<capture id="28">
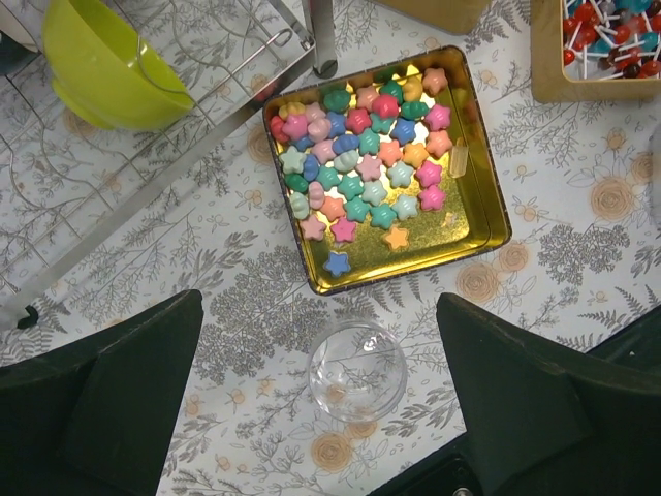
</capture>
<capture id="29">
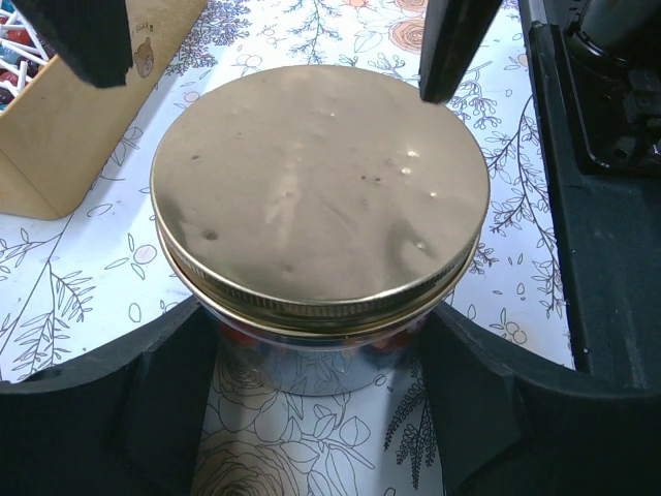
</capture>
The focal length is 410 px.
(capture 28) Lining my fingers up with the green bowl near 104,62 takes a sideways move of 13.7 cm left.
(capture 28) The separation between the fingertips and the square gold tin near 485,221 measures 26.1 cm.
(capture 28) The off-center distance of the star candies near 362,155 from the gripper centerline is 3.6 cm right.
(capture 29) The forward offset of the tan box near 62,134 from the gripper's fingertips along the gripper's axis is 5.7 cm.
